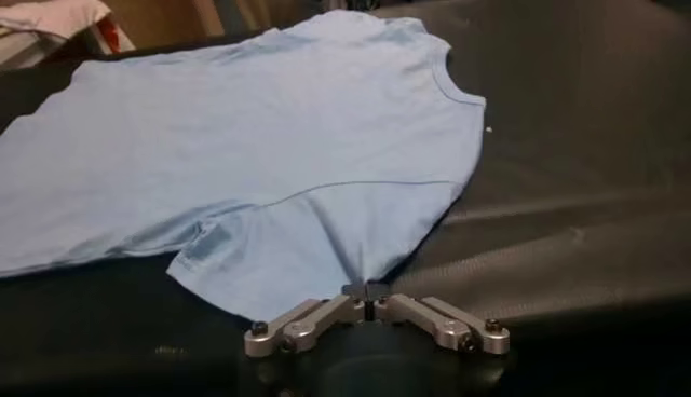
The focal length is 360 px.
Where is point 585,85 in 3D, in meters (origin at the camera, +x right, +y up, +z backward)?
(0.278, 0.139, -0.411)

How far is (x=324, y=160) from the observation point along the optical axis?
0.359 meters

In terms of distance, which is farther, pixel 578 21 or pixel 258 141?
pixel 578 21

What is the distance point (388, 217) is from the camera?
11.49 inches

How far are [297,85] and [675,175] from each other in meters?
0.406

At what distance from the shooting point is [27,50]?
83.0 centimetres

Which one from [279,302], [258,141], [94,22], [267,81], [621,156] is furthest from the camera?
[94,22]

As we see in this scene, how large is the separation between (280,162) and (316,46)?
0.884ft

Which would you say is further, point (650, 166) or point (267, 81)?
point (267, 81)

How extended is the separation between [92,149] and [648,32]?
0.738 m

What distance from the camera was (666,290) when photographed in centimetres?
23.2

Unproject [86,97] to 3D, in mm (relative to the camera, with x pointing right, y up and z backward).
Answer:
(-390, 160, -526)

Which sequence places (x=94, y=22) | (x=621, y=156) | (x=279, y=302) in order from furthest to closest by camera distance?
1. (x=94, y=22)
2. (x=621, y=156)
3. (x=279, y=302)

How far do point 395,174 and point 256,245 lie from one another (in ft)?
0.460

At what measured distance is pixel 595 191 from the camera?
29.9 cm

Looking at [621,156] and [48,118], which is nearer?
[621,156]

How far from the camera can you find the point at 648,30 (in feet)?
1.573

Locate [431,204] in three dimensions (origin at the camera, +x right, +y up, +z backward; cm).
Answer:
(7.0, 0.0, -29.8)

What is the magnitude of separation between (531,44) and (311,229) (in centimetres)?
43.1

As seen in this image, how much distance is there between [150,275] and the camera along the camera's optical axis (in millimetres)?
292

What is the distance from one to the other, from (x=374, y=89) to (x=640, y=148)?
28.0 cm

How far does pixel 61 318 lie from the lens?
0.274m

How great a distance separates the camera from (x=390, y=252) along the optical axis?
267 mm
